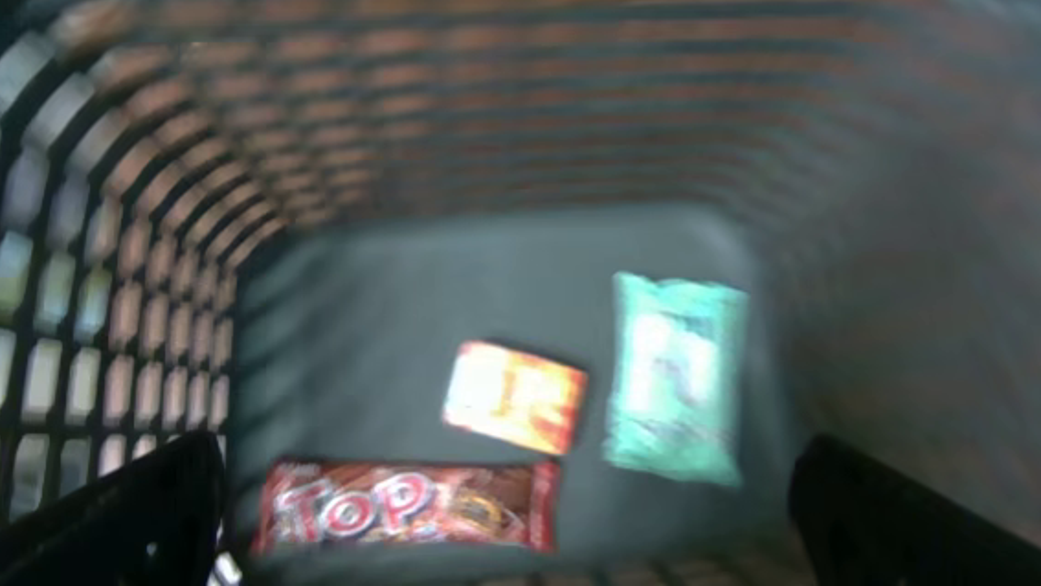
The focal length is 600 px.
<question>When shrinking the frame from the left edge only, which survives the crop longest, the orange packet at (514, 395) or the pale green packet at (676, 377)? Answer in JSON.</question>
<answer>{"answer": "the pale green packet"}</answer>
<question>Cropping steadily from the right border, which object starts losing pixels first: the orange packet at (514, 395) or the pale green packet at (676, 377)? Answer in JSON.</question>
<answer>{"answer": "the pale green packet"}</answer>
